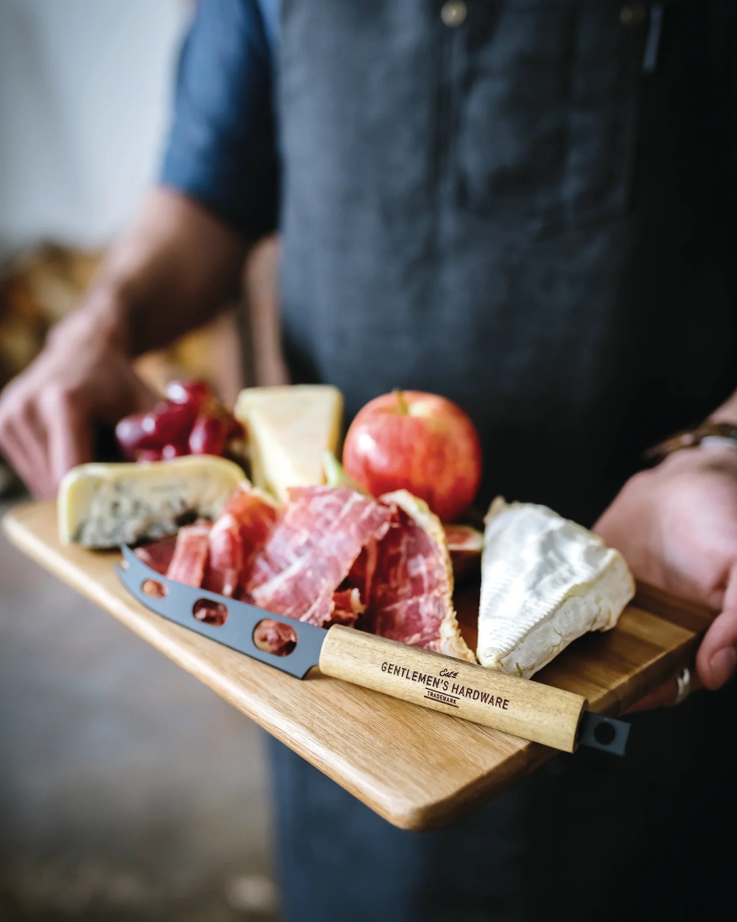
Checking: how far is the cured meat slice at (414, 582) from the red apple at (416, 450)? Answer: 78 mm
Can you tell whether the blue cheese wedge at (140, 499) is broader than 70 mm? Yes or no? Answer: No
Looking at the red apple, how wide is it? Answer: 73 mm
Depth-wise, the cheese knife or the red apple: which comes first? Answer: The cheese knife
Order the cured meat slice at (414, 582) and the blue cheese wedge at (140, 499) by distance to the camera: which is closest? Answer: The cured meat slice
